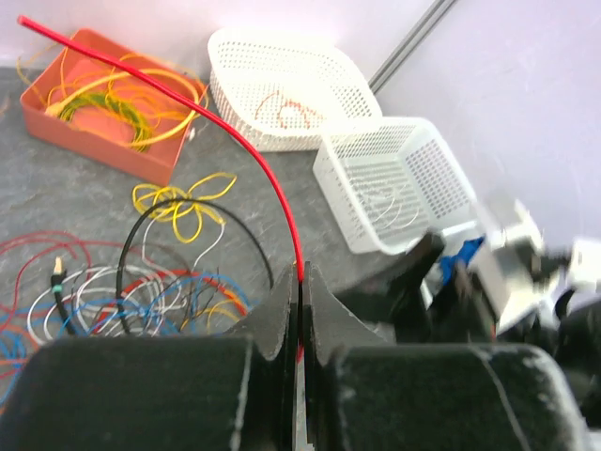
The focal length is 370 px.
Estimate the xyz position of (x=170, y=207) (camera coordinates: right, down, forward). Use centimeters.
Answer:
(-20.1, -3.0, 54.5)

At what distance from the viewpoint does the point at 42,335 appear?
0.401 metres

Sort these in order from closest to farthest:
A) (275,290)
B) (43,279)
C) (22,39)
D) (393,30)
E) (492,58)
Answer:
(275,290) < (43,279) < (22,39) < (492,58) < (393,30)

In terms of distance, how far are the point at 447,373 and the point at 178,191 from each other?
577 millimetres

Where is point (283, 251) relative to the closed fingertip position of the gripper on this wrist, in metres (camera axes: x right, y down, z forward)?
(-0.036, 0.022, 0.462)

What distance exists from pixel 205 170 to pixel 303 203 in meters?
0.185

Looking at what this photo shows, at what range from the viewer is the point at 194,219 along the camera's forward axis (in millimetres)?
557

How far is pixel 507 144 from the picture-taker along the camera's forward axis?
0.771 metres

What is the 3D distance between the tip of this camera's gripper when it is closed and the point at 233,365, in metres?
0.118

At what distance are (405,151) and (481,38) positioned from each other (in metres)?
0.278

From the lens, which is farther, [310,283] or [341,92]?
[341,92]

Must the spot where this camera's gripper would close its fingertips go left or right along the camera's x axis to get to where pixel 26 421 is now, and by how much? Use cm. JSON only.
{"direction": "left", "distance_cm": 2.1}

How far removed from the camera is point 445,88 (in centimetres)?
85.4

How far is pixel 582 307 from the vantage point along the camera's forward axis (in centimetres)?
23.5

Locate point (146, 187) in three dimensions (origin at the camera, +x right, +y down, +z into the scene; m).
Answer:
(-0.235, -0.059, 0.543)

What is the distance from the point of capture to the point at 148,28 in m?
0.601

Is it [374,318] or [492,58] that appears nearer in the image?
[374,318]

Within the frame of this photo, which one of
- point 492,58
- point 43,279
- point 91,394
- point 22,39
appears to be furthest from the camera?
point 492,58

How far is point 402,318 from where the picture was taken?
313mm

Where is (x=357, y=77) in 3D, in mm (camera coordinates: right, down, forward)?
(115, -334, 820)

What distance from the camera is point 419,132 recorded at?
32.84 inches

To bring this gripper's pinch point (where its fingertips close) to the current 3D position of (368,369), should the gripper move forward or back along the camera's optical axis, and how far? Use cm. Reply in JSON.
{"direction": "back", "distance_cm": 11.8}

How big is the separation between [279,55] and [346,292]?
618mm

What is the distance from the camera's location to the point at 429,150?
2.750 feet

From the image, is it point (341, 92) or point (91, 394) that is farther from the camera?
point (341, 92)

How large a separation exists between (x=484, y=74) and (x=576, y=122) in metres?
0.209

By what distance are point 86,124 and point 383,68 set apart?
0.721 m
